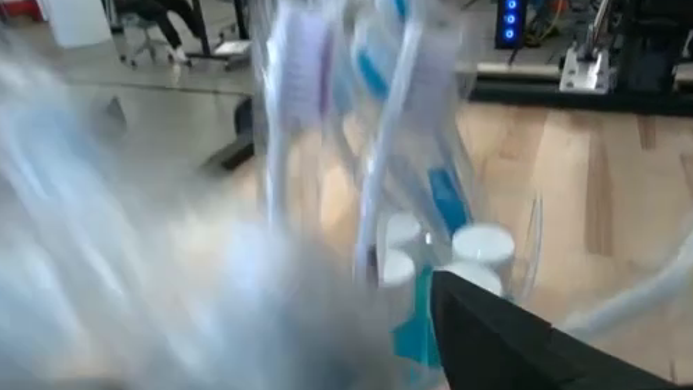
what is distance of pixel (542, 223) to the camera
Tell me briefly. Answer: 35.4 cm from the camera.
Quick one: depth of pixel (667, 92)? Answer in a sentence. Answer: The camera is 50.2 cm from pixel (667, 92).
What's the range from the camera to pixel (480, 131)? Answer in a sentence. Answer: The depth is 51.5 cm.
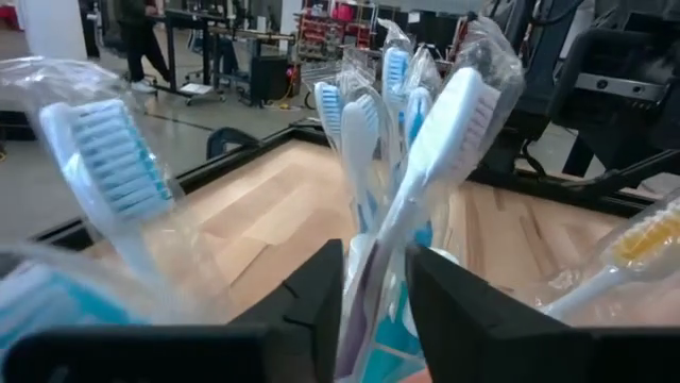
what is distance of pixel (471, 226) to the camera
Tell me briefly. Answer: 43.9 cm from the camera.
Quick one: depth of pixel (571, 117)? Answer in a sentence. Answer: The camera is 23.4 cm from pixel (571, 117).
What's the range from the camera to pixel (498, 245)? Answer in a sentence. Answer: The depth is 40.5 cm.
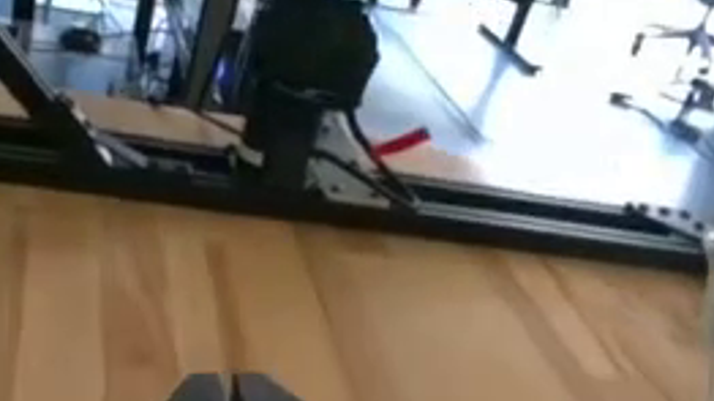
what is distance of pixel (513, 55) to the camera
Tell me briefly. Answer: 461.6 cm from the camera.
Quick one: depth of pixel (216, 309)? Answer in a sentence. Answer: The camera is 52.4 cm from pixel (216, 309).
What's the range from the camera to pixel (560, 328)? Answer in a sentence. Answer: The depth is 62.6 cm.
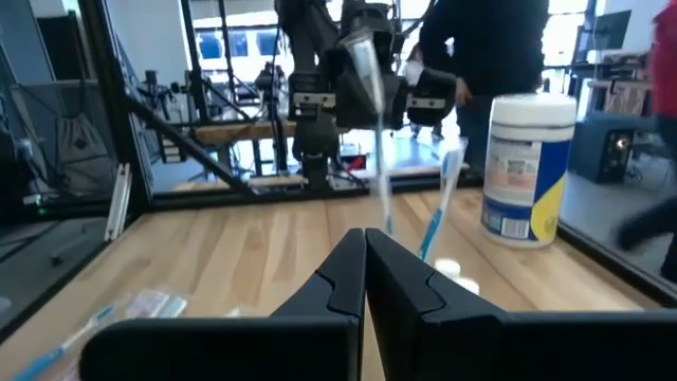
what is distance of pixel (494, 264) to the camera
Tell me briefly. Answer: 46.9 cm from the camera.
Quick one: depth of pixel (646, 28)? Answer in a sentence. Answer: The camera is 310.5 cm from pixel (646, 28).
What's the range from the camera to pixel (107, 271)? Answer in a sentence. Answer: The depth is 49.9 cm.
